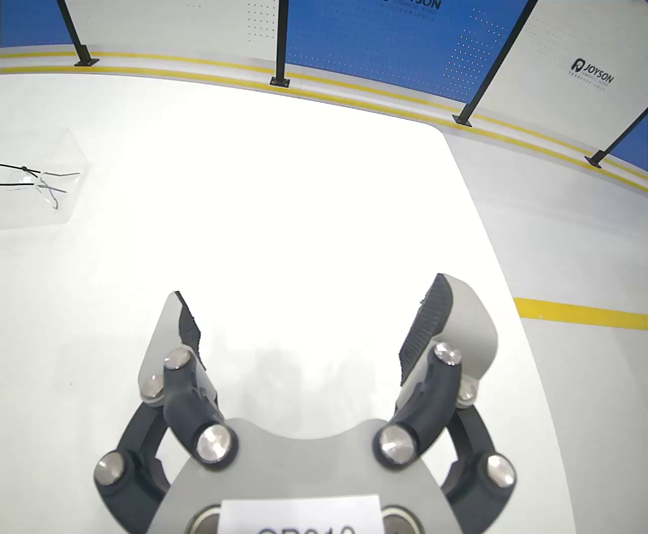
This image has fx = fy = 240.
**Question:** Please report the distance between the lens and pixel <366, 67>.
**Answer:** 1.55 m, roughly.

**Question:** How far off is pixel <556, 184> from pixel <366, 67>?
**Answer:** 1.62 m

**Question:** For my depth test, please say which of pixel <249, 145> and pixel <536, 215> is the farther object.
**Answer:** That would be pixel <536, 215>.

**Question:** Which is further off, pixel <371, 19> or pixel <93, 432>?
**Answer:** That would be pixel <371, 19>.

**Question:** Is it pixel <53, 381> or pixel <556, 184> that's farther from the camera?
**Answer:** Pixel <556, 184> is further away.

**Question:** how far apart pixel <93, 432> and pixel <536, 215>
**Answer:** I'd say 2.03 m.

